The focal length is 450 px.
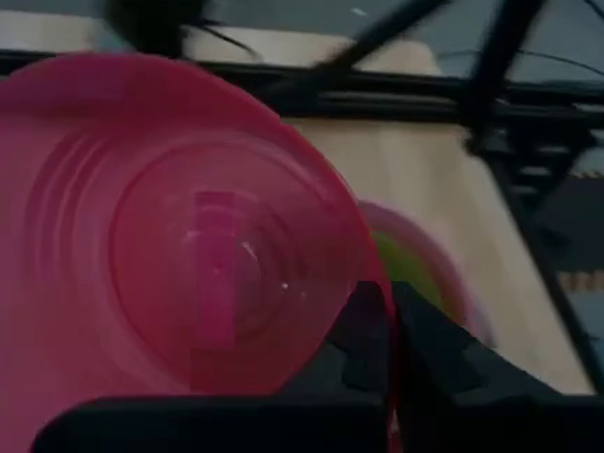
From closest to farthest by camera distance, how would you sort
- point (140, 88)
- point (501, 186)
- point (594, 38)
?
point (140, 88) → point (501, 186) → point (594, 38)

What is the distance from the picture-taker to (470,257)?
42.6cm

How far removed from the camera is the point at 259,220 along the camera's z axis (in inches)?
5.17

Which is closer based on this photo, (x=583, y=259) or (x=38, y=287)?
(x=38, y=287)

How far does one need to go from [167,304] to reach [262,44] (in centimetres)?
56.2

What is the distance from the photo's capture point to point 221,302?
0.138 meters

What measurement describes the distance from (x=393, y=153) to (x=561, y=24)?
287.0cm

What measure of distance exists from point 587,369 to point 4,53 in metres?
0.662

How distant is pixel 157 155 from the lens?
0.134m

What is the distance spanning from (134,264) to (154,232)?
13 mm

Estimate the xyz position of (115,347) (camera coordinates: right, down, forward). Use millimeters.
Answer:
(-58, 38, 148)

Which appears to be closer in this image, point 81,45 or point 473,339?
point 473,339

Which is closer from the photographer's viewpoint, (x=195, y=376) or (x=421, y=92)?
(x=195, y=376)

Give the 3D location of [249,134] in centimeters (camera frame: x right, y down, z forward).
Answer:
(-1.4, -2.5, 12.3)

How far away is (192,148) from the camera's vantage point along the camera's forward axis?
13.0cm

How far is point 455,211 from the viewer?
465 mm

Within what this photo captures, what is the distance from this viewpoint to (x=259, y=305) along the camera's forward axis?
13.6 cm

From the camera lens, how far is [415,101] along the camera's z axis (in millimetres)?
567

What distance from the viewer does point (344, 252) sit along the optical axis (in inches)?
4.75

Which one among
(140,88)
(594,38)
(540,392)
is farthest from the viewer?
(594,38)

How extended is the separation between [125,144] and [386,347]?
0.323 ft

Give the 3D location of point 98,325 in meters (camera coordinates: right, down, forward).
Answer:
(-0.063, 0.031, 0.148)

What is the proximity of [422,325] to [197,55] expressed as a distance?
588 millimetres
